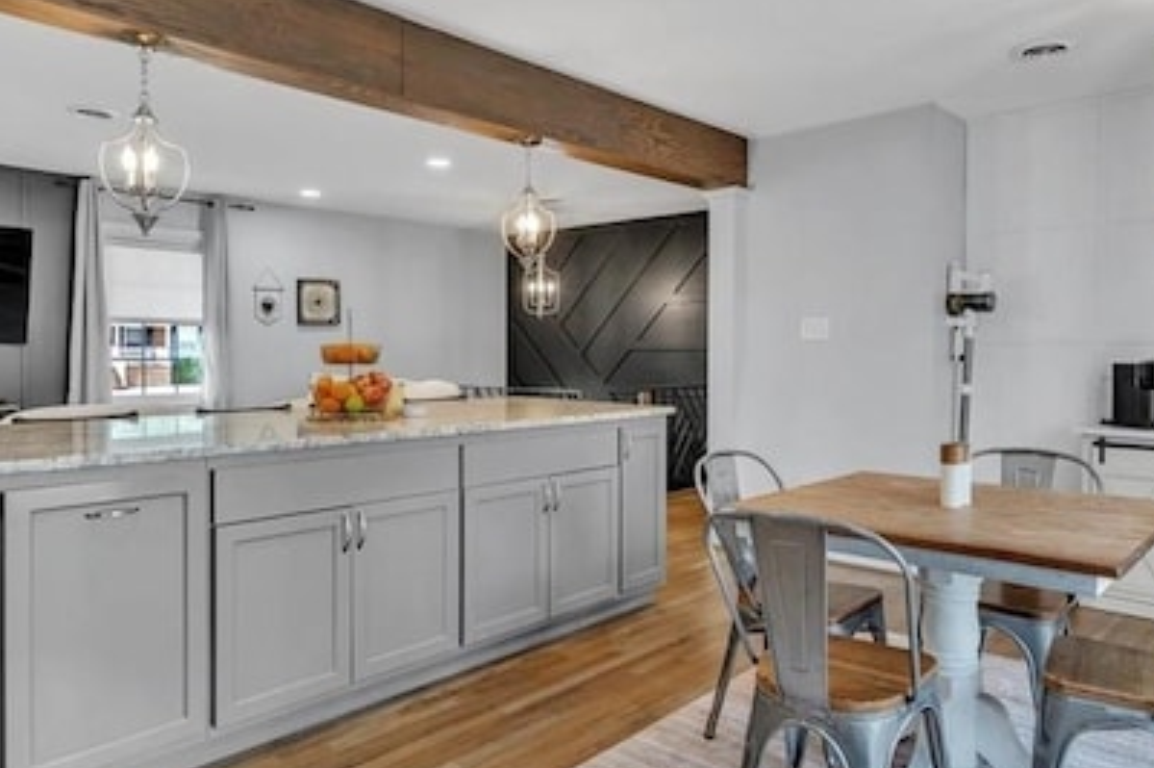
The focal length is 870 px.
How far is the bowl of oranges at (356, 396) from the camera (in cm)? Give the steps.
Endpoints: (308, 399), (404, 395)
True size ≈ 39.2 cm
Size in the image = √((404 - 308)² + (399 - 395)²) = 96 px
Depth = focal length · true size / size in the image = 870 · 39.2 / 96 = 355.2 cm
